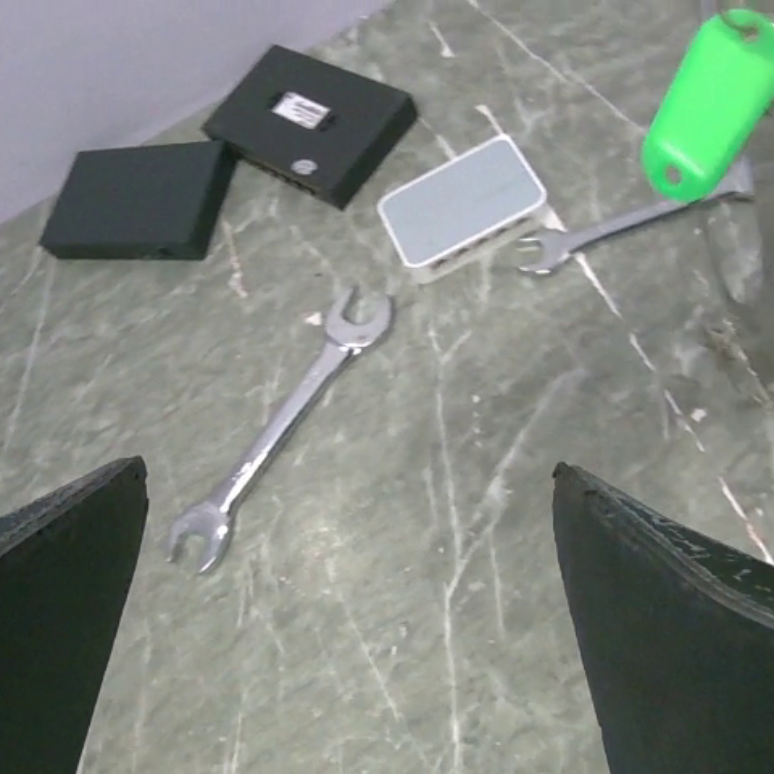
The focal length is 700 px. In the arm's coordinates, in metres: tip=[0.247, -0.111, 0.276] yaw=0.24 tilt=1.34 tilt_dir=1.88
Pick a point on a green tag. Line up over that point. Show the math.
Green tag: at (715, 100)
Going straight down, the gripper lands at: (508, 625)
Gap right in the picture ~ 0.087 m
Gap up in the picture ~ 0.079 m
Picture right, in the arm's axes = (cos(yaw), sin(yaw)) = (cos(0.24), sin(0.24)) = (0.971, 0.238)
Picture up, in the arm's axes = (-sin(yaw), cos(yaw)) = (-0.238, 0.971)
Move = gap right * picture right + gap up * picture up = 0.087 * (0.971, 0.238) + 0.079 * (-0.238, 0.971) = (0.066, 0.097) m
New position = tip + move = (0.247, -0.111) + (0.066, 0.097) = (0.313, -0.014) m
Length of the move = sqrt(0.066**2 + 0.097**2) = 0.117 m
Lined up before moving (within 0.02 m)? 0.117 >= 0.02, so no
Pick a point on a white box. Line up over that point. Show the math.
White box: at (461, 199)
Going straight down, the gripper lands at: (508, 625)
Gap right in the picture ~ -0.008 m
Gap up in the picture ~ 0.274 m
Picture right, in the arm's axes = (cos(yaw), sin(yaw)) = (cos(0.24), sin(0.24)) = (0.971, 0.238)
Picture up, in the arm's axes = (-sin(yaw), cos(yaw)) = (-0.238, 0.971)
Move = gap right * picture right + gap up * picture up = -0.008 * (0.971, 0.238) + 0.274 * (-0.238, 0.971) = (-0.073, 0.264) m
New position = tip + move = (0.247, -0.111) + (-0.073, 0.264) = (0.174, 0.153) m
Length of the move = sqrt((-0.073)**2 + 0.264**2) = 0.274 m
Lined up before moving (within 0.02 m)? 0.274 >= 0.02, so no
